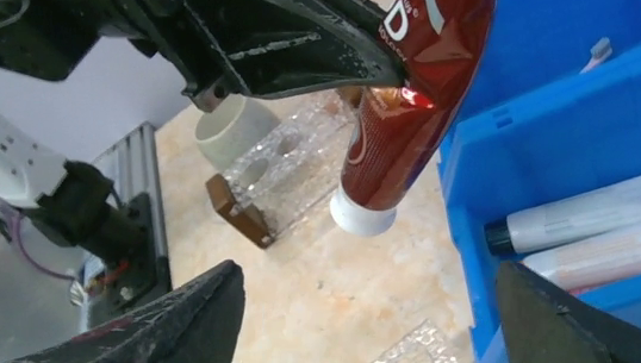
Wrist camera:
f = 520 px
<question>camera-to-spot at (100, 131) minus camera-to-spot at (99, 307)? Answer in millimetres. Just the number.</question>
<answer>284</answer>
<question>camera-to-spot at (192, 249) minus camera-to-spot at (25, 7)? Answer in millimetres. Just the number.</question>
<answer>350</answer>
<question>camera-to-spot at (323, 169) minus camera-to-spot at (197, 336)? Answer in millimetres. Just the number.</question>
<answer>467</answer>
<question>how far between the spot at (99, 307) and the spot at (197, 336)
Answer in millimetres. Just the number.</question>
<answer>618</answer>
